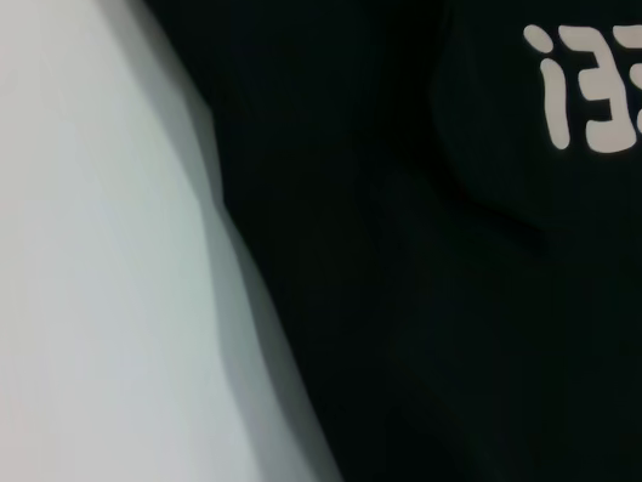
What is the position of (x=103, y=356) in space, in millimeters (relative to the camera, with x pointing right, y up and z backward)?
(-51, -27, -174)

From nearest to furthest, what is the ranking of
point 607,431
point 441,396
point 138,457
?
point 138,457
point 441,396
point 607,431

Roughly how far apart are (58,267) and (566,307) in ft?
0.541

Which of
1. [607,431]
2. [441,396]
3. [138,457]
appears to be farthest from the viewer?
[607,431]

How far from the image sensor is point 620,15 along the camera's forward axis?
32.5 cm

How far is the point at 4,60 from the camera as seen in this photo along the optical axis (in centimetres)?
18.6

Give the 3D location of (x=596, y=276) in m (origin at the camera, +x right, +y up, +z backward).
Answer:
(0.097, -0.013, -0.265)

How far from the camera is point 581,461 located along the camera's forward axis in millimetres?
232

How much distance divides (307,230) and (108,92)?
0.064 metres

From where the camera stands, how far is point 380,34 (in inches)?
9.67

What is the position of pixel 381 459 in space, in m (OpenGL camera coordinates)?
(0.016, -0.058, -0.196)

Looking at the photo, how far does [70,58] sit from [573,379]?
181 mm

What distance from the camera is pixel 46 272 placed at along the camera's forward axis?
0.570ft

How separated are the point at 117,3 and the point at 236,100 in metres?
0.043

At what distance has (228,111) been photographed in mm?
208

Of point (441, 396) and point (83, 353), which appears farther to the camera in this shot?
point (441, 396)

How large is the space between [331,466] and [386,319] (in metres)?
0.042

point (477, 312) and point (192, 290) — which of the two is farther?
point (477, 312)

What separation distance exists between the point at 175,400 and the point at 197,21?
4.14 inches

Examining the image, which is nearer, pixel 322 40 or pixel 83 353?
pixel 83 353

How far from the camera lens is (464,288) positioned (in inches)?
8.98

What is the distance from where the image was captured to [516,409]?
0.226 meters

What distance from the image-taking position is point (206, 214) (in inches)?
7.89
